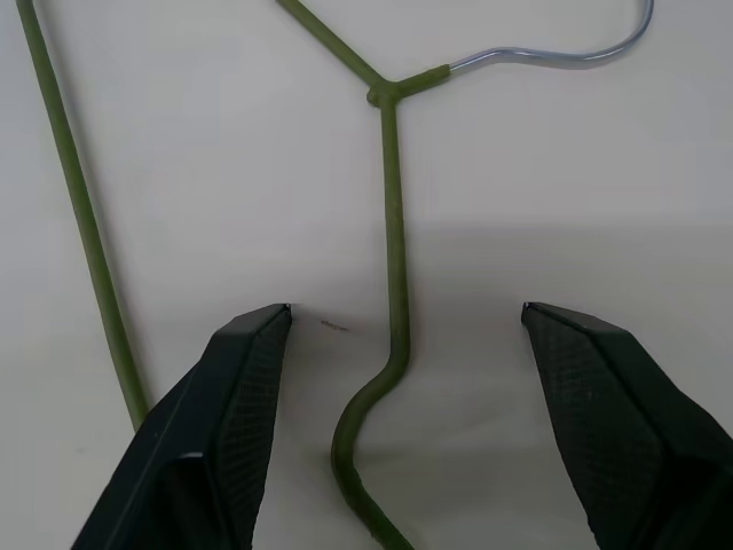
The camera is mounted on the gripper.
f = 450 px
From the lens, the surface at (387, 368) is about 9.9 centimeters away.
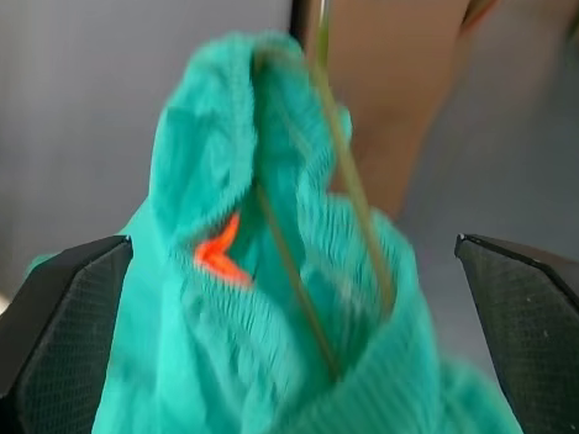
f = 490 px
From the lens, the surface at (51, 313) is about 6.8 centimeters away.
